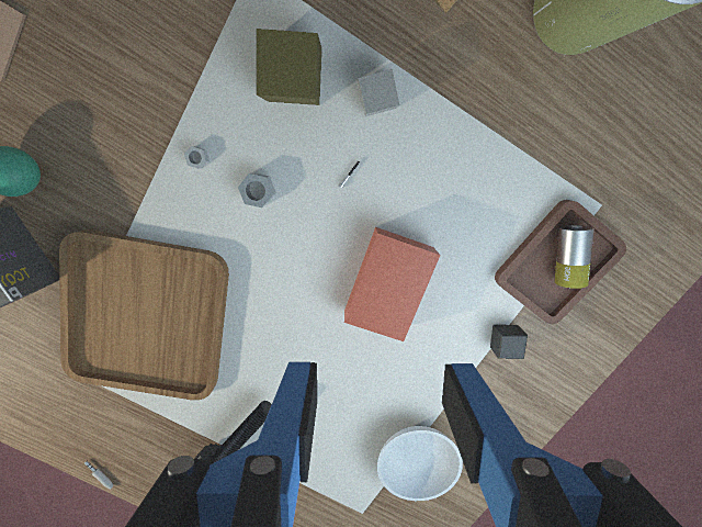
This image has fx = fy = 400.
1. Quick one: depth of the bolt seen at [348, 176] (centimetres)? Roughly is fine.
34cm.
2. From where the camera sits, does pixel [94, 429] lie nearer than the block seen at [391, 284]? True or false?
False.
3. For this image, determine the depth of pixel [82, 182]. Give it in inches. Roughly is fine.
14in.
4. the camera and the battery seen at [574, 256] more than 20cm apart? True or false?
True.
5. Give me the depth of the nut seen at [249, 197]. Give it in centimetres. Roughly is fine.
34cm.
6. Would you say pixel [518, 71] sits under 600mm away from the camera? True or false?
True.
